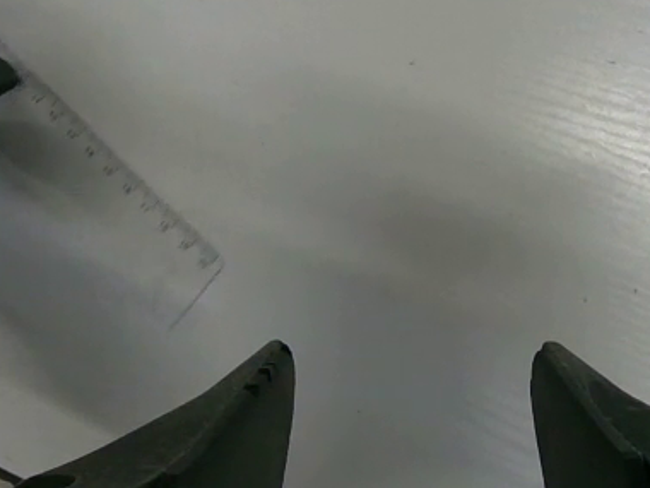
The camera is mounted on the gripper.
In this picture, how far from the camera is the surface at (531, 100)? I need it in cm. Depth: 20.1cm.
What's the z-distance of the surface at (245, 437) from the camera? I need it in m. About 0.108m from the camera.
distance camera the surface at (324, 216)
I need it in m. Maybe 0.228m.
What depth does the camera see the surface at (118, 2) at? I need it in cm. 24.7cm or so.
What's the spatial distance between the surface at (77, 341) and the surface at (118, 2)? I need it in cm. I get 12.4cm.
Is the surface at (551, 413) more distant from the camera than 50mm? yes
